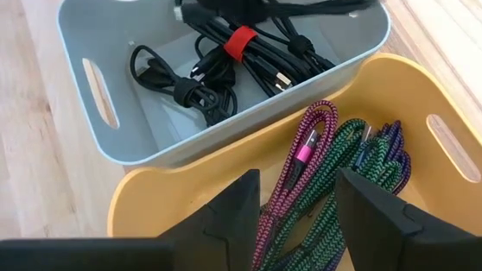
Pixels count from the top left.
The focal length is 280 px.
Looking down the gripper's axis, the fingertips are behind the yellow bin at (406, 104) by 0.086 m.
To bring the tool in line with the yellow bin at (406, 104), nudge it right.
